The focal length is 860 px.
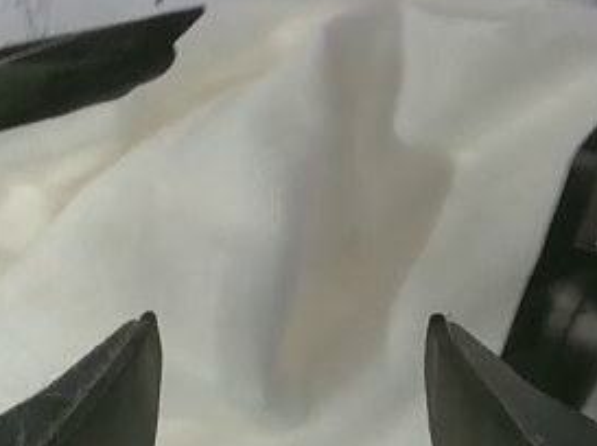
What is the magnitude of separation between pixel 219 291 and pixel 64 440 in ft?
0.307

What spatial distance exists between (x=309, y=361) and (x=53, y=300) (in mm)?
65

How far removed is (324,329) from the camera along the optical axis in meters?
0.209

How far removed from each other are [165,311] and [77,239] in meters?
0.032

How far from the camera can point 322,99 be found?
0.612 ft

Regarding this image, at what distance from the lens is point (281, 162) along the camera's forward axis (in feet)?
0.606

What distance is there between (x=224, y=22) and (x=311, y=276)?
6.1 centimetres

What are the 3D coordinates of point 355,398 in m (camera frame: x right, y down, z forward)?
(0.014, 0.045, 0.217)

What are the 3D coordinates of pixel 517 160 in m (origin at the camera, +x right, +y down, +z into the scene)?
(0.051, -0.015, 0.200)

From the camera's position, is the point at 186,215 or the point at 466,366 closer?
the point at 466,366

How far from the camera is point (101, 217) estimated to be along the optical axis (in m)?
0.204

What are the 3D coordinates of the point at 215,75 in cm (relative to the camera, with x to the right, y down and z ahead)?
(-1.9, -3.4, 19.7)

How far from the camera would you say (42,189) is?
0.216 m

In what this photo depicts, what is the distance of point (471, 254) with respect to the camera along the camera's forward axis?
20.6 centimetres

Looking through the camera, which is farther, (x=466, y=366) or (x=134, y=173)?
(x=134, y=173)

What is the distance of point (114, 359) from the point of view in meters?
0.123

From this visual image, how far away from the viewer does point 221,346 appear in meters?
0.185

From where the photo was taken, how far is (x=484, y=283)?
0.204 metres

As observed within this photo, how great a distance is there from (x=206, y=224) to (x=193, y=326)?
2.3 centimetres

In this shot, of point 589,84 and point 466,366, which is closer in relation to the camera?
point 466,366

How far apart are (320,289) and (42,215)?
7.6 cm
